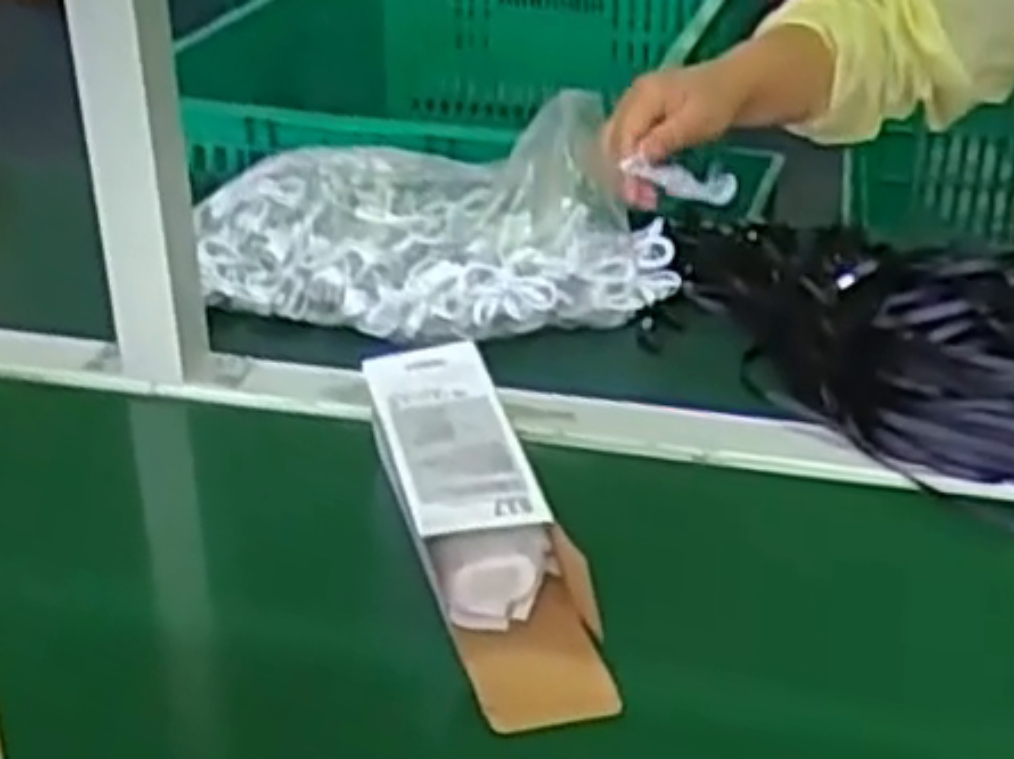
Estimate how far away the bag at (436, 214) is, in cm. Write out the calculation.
Edges: (204, 294), (622, 202)
True size ~ 28.2 cm
Apparent size = sqrt((622 - 204)**2 + (294 - 202)**2) = 428 px
Focal length ~ 1460 px
Depth = focal length * true size / apparent size = 1460 * 28.2 / 428 = 96.2 cm
